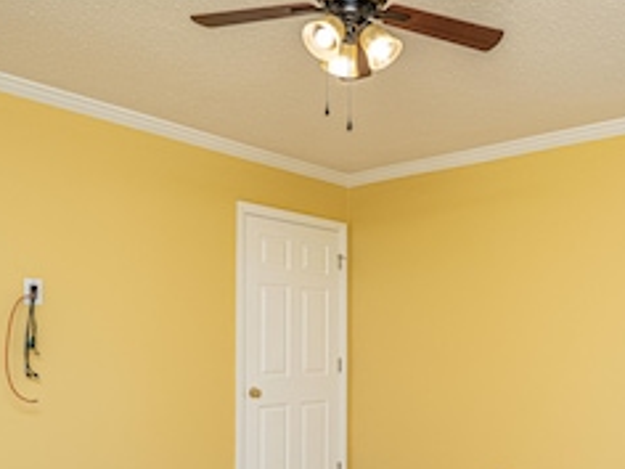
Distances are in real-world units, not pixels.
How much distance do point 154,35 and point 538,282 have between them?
2.45 metres

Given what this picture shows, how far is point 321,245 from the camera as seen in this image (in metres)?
5.03

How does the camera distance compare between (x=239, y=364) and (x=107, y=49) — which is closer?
(x=107, y=49)

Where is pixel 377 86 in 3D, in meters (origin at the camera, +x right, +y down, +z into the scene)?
(0.36, -0.70, 3.48)

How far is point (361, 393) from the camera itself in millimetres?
4901

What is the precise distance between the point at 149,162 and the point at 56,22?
122cm

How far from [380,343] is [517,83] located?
2221 mm

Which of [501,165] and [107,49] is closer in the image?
[107,49]

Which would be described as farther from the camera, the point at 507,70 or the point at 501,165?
the point at 501,165

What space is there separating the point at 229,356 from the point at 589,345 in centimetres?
223

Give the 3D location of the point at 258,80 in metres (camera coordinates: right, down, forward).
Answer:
(-0.21, -0.70, 3.51)

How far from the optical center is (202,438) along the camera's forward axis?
13.7ft

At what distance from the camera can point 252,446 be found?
14.4 feet

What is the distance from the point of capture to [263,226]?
15.4 ft

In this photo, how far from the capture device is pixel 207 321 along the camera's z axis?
4.32 m

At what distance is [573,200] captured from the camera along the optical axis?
391 cm

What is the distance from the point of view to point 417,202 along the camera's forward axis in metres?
4.78

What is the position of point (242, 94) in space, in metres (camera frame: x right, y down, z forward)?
(-0.30, -0.67, 3.70)

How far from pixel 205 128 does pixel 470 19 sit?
2.00 metres

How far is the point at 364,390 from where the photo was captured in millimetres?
4885

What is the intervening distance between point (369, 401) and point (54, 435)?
6.93ft
